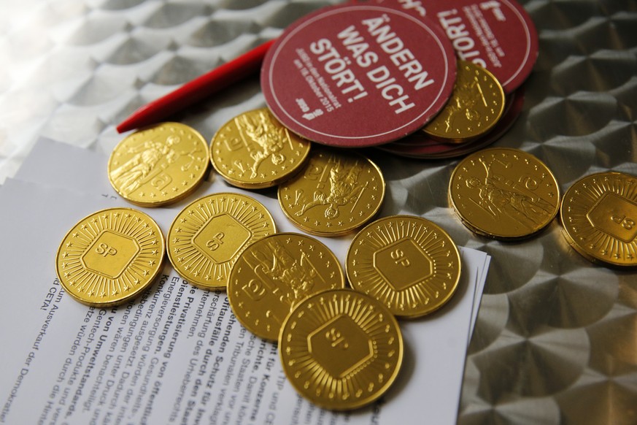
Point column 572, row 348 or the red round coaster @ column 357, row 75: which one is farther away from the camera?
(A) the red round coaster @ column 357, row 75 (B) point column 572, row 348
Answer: A
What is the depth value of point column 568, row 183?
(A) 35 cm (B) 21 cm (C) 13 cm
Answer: A
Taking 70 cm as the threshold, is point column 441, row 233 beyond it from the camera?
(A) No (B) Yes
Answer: A
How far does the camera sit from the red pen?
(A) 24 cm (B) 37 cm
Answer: B
